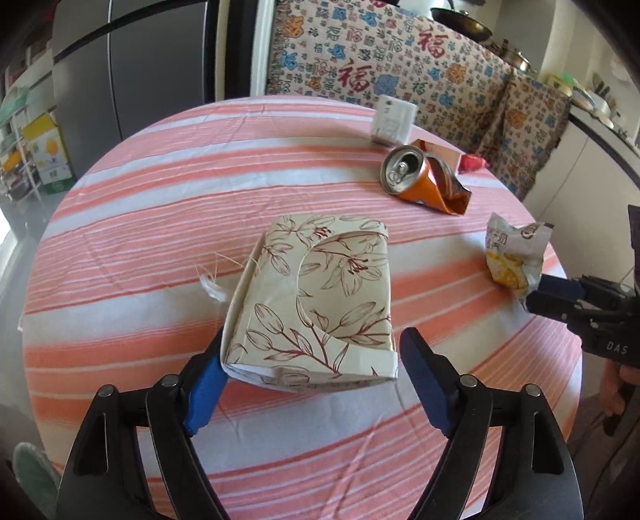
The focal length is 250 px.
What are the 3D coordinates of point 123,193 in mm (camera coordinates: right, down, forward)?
(-194, -70, 181)

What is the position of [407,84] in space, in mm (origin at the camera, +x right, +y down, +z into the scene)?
(330, -672, 693)

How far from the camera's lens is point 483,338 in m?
0.150

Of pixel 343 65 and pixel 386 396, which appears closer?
pixel 386 396

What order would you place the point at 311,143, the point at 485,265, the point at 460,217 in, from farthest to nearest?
the point at 311,143 → the point at 460,217 → the point at 485,265

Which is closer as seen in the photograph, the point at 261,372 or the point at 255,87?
the point at 261,372

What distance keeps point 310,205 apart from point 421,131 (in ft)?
1.237

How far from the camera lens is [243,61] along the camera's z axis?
0.570 metres

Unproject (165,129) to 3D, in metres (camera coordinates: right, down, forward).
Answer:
(-0.229, -0.202, 0.274)

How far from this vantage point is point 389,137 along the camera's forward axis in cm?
24.1

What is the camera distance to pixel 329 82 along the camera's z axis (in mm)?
703

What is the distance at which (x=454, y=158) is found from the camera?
250 millimetres

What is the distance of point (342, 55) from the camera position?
61.7 centimetres

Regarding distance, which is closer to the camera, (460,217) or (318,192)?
(318,192)

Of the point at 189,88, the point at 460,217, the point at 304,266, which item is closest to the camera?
the point at 304,266

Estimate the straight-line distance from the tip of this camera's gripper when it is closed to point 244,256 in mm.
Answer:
70

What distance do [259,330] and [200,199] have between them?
15.1 centimetres

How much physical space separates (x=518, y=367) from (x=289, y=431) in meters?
0.180

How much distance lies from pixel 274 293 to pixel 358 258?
4.0 centimetres

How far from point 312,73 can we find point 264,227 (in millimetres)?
810

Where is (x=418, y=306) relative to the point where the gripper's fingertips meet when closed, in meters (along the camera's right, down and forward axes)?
(0.069, -0.006, 0.028)

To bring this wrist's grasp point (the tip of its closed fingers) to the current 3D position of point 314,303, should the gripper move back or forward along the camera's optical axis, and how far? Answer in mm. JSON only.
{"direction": "back", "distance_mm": 35}

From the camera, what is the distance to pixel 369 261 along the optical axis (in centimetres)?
10.7

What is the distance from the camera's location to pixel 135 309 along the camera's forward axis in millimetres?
122

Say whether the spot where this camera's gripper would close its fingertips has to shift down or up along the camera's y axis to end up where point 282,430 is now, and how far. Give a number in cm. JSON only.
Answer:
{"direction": "down", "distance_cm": 4.7}

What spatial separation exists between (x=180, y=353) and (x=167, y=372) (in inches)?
0.54

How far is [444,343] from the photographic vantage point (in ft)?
0.470
